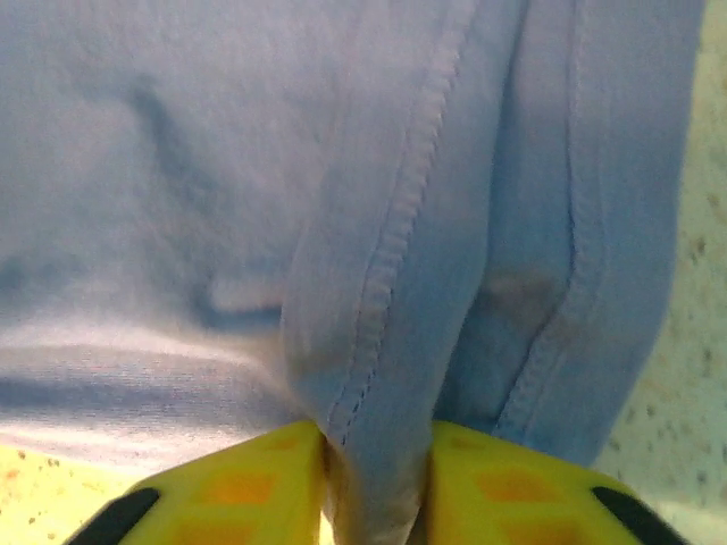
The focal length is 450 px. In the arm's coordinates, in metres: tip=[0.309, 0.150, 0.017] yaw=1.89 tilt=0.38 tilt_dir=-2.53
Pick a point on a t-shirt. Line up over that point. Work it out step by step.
T-shirt: pixel (170, 170)
Going straight down, the gripper lands at: (371, 442)
Offset right in the image ≈ -0.045 m
Offset up in the image ≈ 0.058 m
Image right, in the arm's axes = (cos(yaw), sin(yaw)) = (cos(1.89), sin(1.89)) = (-0.314, 0.949)
Image up, in the arm's axes = (-sin(yaw), cos(yaw)) = (-0.949, -0.314)
Move = offset right × image right + offset up × image up = -0.045 × (-0.314, 0.949) + 0.058 × (-0.949, -0.314) = (-0.041, -0.061) m
Target = tip + move = (0.309, 0.150) + (-0.041, -0.061) = (0.268, 0.089) m
Distance to move = √((-0.041)² + (-0.061)²) = 0.073 m
Lined up before the move (within 0.02 m)? 0.073 ≥ 0.02, so no
